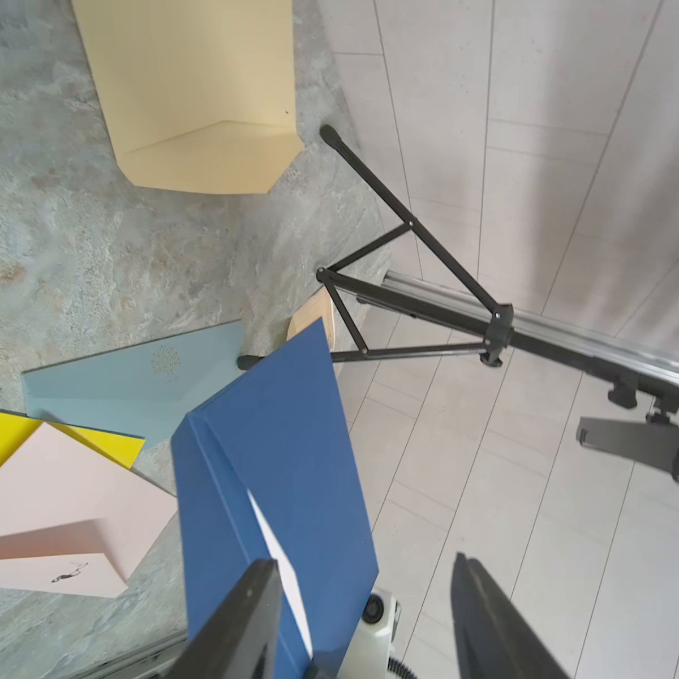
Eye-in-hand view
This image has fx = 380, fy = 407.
[request] Taking x to grow rightward, would the offset dx = x_object - x_centre for the cream envelope near [57, 527] be negative or positive?
[reply] negative
[request] Which direction in the picture, right or left, would the navy envelope near [265, 442] travel if it were pushed directly away from the gripper?
[reply] left
[request] Sorting objects by depth in ascending order, with depth measured from the camera, which comes first, the yellow envelope near [189, 62] or the navy envelope near [265, 442]?
[reply] the navy envelope
[request] If a robot asked for the item further left, in the camera's view, chose wrongly, which did it take, the yellow envelope near [189, 62] or the cream envelope near [57, 527]?
[reply] the yellow envelope
[request] If an editor dragged the two together until they overlapped, respecting occlusion by depth, which of the navy envelope near [265, 442] or the yellow envelope near [189, 62] would get covered?
[reply] the yellow envelope
